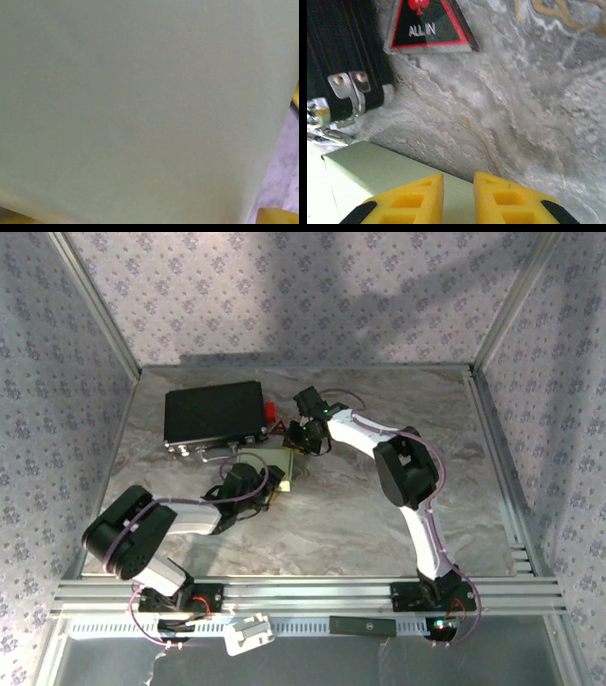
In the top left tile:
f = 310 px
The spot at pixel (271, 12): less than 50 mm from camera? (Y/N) N
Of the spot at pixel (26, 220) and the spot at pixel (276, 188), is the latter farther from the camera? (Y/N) Y
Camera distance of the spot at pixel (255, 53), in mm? 88
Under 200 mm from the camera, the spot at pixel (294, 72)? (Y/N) Y
